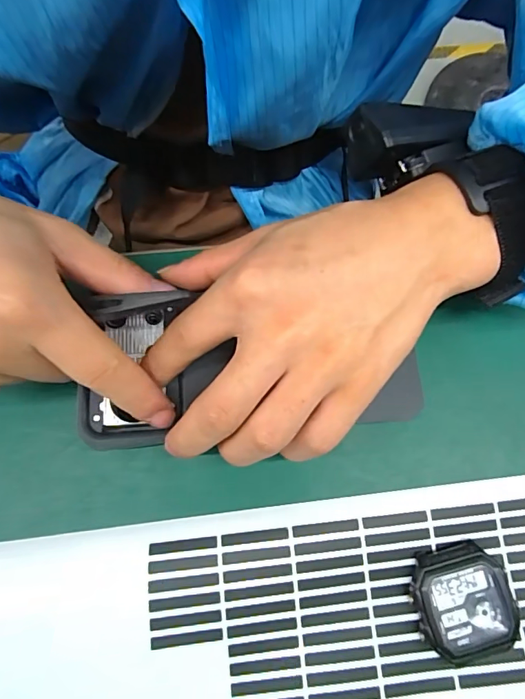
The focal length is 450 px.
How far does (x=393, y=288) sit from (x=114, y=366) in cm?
11.4

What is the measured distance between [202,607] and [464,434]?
143mm

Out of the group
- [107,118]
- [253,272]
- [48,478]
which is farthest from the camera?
[107,118]

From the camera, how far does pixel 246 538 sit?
7.93 inches

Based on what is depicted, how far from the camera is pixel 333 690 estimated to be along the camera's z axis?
18.9 cm

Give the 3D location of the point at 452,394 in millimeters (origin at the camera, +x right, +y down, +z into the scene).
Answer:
(95, 23, 220)

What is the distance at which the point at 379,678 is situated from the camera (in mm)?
189

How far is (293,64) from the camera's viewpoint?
215mm

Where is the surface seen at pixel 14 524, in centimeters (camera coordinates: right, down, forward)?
(-11.3, 8.0, 21.4)

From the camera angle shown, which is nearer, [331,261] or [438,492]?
[331,261]

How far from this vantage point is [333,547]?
20.0cm

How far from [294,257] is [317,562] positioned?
13.3 cm

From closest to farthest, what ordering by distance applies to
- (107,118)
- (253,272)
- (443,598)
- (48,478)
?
1. (253,272)
2. (443,598)
3. (48,478)
4. (107,118)

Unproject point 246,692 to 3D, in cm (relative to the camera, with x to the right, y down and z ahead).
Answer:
(-0.6, 14.3, 19.0)

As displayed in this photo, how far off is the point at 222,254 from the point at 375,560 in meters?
0.154

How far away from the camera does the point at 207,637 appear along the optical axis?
193mm

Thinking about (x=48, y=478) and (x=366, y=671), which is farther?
(x=48, y=478)

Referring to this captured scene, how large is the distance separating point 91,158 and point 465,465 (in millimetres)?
360

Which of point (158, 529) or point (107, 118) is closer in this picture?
point (158, 529)

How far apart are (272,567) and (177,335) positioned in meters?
0.109

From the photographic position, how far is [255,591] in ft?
0.646

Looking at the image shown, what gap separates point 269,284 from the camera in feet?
0.539

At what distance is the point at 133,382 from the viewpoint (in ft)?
0.607
